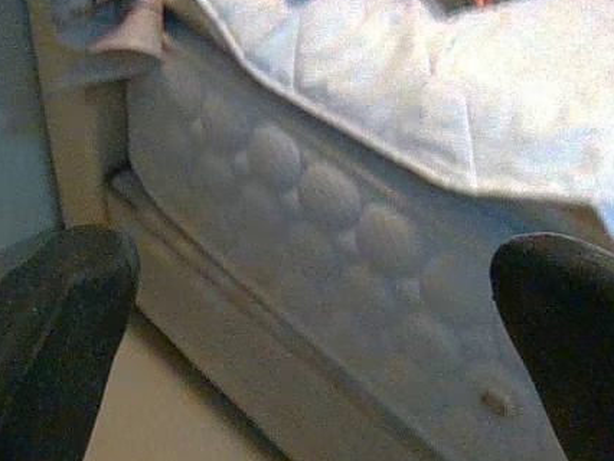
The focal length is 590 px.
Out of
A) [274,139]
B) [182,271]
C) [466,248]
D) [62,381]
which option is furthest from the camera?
[182,271]

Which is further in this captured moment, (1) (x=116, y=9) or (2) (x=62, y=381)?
(1) (x=116, y=9)

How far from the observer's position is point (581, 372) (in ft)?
0.266

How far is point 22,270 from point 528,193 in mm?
386

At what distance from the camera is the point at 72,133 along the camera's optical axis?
2.529 feet

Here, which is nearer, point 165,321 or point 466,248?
point 466,248

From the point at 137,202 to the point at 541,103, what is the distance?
519 mm

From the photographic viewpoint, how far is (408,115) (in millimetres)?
468

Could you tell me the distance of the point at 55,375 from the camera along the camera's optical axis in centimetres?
6.8

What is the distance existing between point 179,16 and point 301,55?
153mm

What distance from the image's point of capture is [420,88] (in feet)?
1.549

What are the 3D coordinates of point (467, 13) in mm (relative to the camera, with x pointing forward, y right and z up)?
(546, 149, 202)

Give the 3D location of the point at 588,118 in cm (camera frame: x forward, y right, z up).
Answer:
(43.9, 20.6, 8.2)

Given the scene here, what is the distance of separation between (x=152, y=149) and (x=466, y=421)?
1.479ft

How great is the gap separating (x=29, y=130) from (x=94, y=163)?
13.2cm

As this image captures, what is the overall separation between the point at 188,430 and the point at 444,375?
46.2 centimetres

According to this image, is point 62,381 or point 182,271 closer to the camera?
point 62,381

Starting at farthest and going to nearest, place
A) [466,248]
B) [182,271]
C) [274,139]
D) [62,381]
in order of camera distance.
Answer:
[182,271] > [274,139] > [466,248] > [62,381]

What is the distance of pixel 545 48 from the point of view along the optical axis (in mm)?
510

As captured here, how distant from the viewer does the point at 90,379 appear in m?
0.080

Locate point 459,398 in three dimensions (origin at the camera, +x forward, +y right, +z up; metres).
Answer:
(0.514, 0.127, -0.141)

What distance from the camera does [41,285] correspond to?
7.3 centimetres

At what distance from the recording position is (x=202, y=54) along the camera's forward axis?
0.573m
